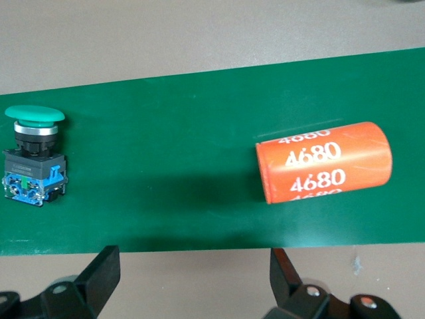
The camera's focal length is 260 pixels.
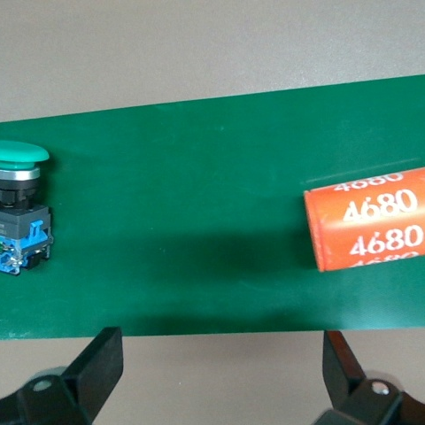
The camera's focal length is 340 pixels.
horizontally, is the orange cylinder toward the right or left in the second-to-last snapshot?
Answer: Right.
